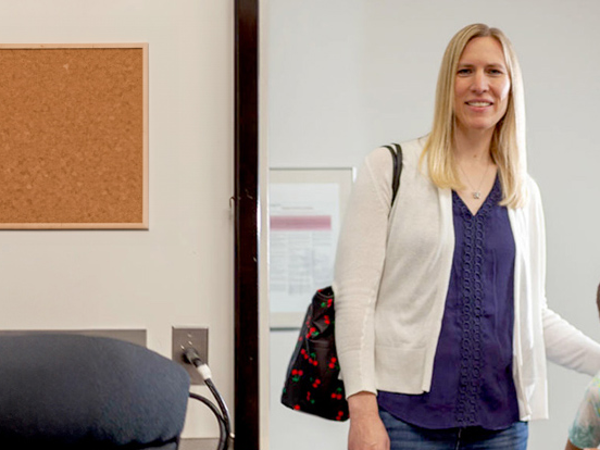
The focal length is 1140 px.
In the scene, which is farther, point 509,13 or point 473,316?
point 509,13

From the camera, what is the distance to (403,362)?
212cm

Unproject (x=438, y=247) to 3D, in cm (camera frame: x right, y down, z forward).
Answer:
(26, 4, 214)

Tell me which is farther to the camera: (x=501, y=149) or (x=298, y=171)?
(x=298, y=171)

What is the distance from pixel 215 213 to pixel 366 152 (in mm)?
1291

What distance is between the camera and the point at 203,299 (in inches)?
93.9

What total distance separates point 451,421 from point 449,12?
187 centimetres

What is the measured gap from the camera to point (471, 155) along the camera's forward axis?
222 cm

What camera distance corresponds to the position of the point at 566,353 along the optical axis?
233 cm

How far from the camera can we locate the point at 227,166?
2381mm

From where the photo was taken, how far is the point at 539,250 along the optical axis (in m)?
2.27

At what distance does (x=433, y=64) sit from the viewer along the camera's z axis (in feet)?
11.9

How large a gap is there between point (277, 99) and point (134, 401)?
2.70 meters

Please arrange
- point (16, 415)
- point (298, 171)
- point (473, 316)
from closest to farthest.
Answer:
point (16, 415) < point (473, 316) < point (298, 171)

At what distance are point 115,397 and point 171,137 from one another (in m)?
1.48

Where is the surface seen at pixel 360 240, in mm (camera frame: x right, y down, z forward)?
(115, 30, 2167)

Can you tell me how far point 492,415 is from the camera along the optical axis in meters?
2.14

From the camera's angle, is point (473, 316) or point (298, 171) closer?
point (473, 316)

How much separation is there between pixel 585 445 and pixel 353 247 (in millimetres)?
642

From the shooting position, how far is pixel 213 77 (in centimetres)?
239

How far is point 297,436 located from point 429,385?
1528mm

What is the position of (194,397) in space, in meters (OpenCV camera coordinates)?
(-0.21, 0.34, 2.27)

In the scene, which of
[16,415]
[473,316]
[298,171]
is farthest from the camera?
[298,171]
